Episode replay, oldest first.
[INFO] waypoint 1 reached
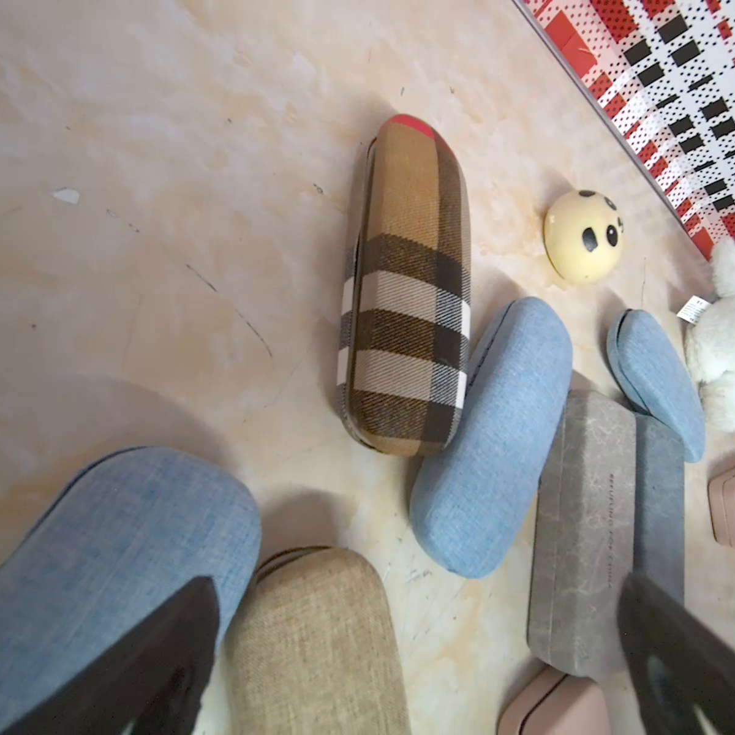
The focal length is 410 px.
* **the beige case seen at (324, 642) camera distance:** 142 millimetres.
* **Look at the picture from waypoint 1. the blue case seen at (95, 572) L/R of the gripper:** Left.
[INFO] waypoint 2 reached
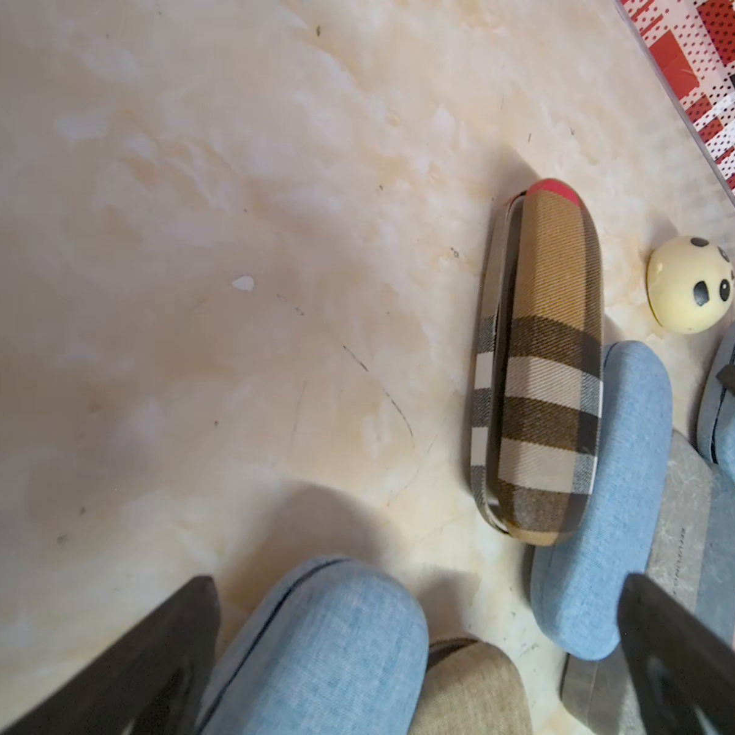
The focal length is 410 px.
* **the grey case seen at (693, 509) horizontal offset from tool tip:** Right 174 millimetres.
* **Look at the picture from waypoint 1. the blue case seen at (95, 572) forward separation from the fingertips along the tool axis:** 12 millimetres.
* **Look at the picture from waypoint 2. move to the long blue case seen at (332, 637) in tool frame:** Left 24 millimetres / down 29 millimetres / forward 9 millimetres.
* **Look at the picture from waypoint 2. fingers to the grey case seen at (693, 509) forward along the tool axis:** 130 millimetres.
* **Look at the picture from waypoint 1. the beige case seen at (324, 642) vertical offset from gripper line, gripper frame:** Down 57 millimetres.
